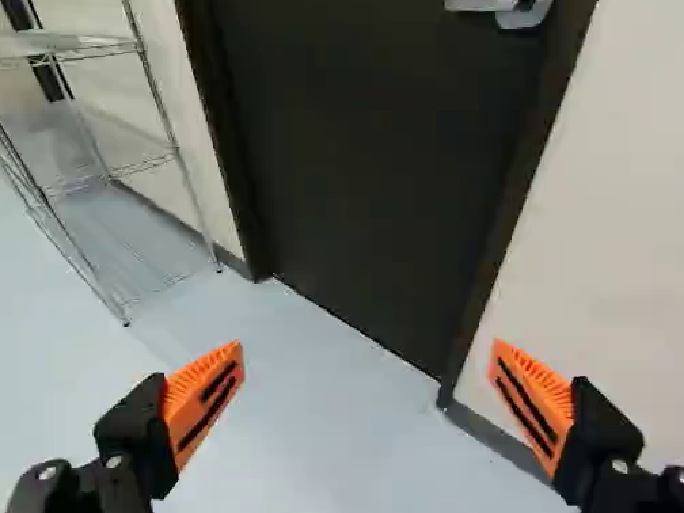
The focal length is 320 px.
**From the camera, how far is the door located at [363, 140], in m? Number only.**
0.777

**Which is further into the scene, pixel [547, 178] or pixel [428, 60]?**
pixel [428, 60]

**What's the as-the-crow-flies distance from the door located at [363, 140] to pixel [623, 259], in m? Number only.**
0.563

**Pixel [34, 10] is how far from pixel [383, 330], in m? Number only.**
1.877

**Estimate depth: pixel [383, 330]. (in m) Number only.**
1.087

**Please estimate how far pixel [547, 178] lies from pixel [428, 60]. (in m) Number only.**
0.301

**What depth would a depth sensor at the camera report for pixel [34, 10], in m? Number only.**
1.376

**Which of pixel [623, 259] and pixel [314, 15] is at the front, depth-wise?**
pixel [623, 259]

